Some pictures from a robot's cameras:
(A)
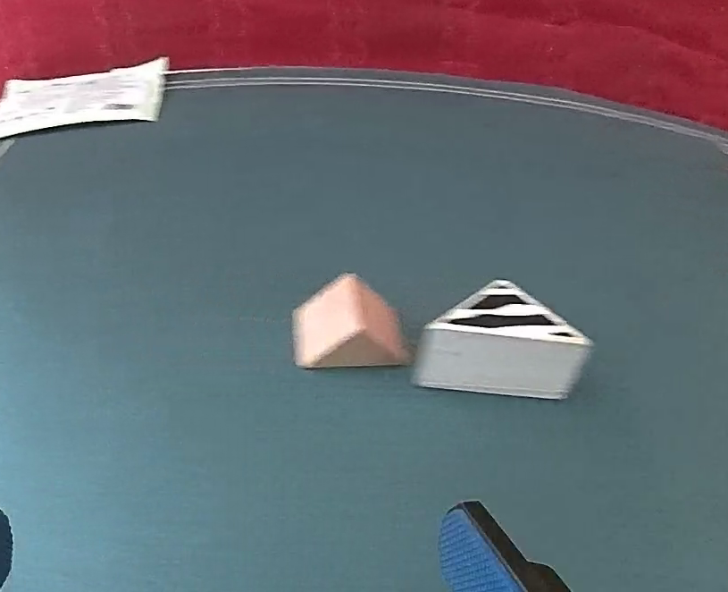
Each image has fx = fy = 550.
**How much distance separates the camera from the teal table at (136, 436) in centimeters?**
16.8 cm

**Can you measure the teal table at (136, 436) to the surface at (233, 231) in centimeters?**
11.9 cm

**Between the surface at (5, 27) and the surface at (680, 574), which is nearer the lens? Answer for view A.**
the surface at (680, 574)

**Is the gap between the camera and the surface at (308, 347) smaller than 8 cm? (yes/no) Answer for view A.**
no

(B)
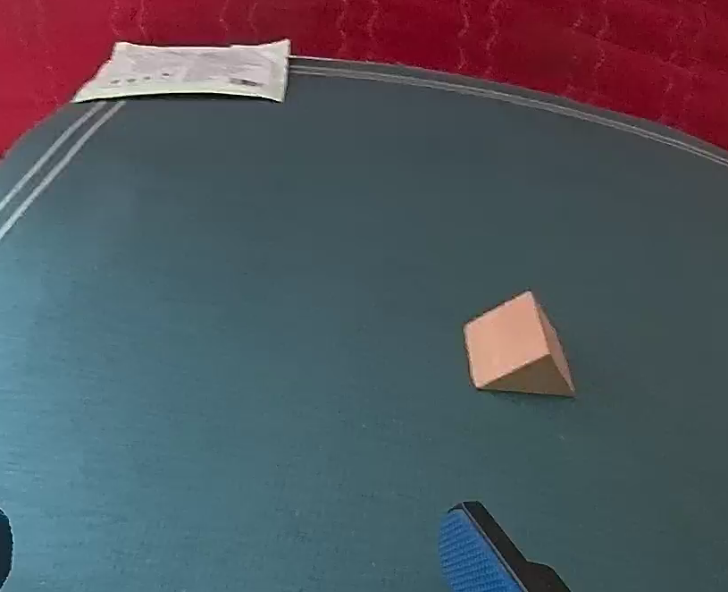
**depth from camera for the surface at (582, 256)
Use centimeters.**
25.3 cm

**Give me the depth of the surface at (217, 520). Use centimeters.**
13.3 cm

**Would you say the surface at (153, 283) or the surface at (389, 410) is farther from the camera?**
the surface at (153, 283)

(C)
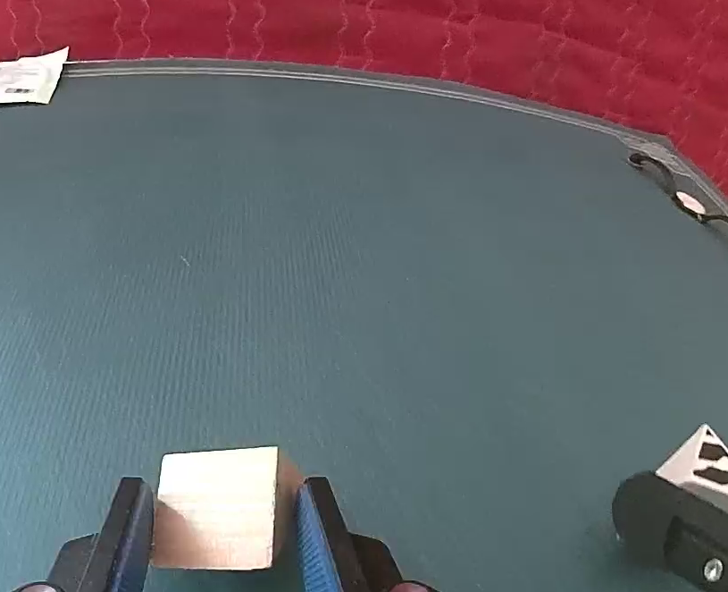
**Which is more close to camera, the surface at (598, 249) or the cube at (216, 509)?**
the cube at (216, 509)

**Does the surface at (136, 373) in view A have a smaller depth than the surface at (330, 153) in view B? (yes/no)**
yes

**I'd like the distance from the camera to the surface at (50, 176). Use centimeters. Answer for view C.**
25.6 cm

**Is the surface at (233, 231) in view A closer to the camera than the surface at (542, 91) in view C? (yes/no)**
yes

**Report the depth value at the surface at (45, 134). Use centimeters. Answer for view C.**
29.4 cm

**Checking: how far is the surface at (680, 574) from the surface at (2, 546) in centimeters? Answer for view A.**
19.9 cm

